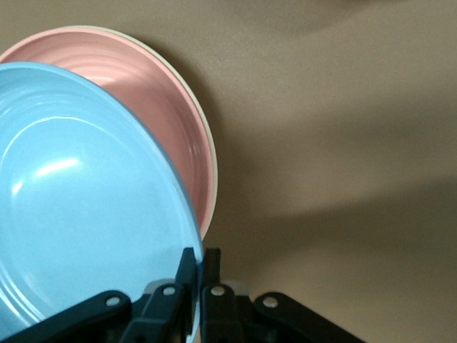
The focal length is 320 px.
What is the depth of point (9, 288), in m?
0.184
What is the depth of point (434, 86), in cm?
19.7
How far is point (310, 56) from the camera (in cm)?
21.0
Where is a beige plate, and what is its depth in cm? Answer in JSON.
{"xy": [206, 130], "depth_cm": 20.6}
